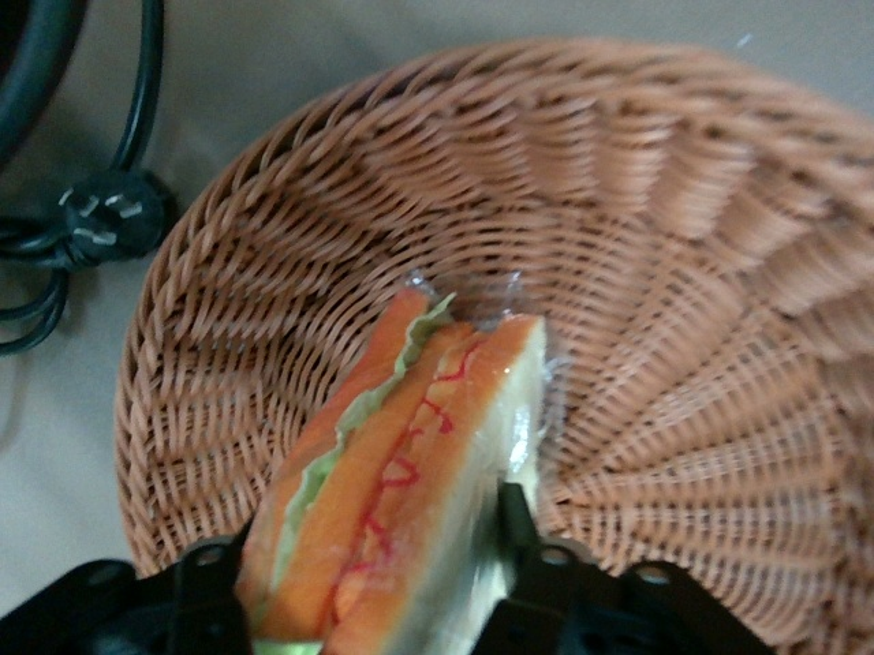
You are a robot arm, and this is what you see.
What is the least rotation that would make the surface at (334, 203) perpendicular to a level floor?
Approx. 25°.
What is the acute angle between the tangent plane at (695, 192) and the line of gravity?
Approx. 31°.
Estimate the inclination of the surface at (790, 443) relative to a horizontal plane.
Approx. 4°.
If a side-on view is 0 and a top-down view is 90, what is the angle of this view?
Approx. 70°.
